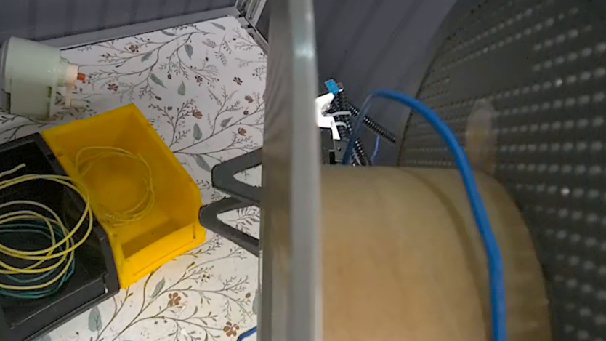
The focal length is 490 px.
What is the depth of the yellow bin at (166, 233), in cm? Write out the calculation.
Physical size ≈ 18.5 cm
Opposite edges: (96, 116), (171, 259)
Apparent size = √((171 − 96)² + (259 − 116)²) = 161 px
Distance from the camera = focal length × physical size ÷ apparent size = 490 × 18.5 ÷ 161 = 56.3 cm
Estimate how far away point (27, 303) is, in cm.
49.8
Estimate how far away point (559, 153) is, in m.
0.112
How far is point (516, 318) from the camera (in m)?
0.109
